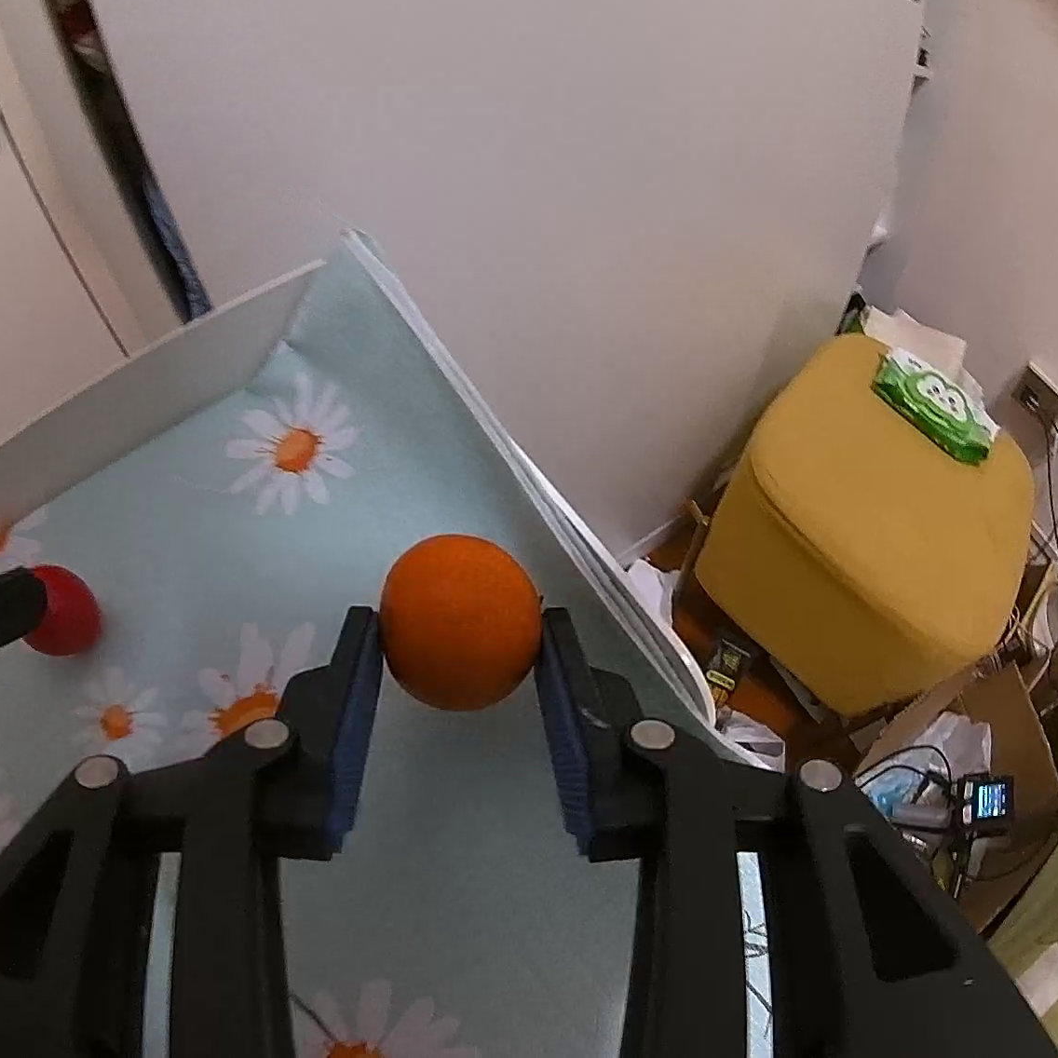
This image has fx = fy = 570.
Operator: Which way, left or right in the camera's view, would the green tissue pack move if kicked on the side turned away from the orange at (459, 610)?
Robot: left
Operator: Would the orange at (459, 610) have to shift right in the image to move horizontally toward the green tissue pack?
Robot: yes
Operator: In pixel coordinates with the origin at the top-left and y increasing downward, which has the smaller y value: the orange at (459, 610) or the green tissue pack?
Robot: the green tissue pack
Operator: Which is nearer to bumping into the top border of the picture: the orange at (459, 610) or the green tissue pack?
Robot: the green tissue pack
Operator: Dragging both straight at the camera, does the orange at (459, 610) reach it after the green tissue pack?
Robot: no
